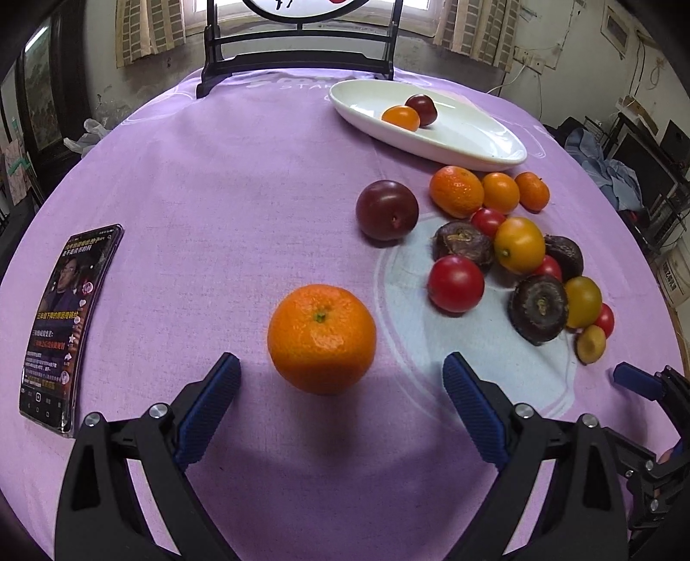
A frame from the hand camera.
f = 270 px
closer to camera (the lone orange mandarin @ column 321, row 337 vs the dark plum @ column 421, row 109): the lone orange mandarin
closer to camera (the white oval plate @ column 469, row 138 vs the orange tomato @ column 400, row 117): the orange tomato
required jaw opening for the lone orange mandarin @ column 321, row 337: 4 cm
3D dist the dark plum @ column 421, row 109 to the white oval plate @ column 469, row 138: 8 cm
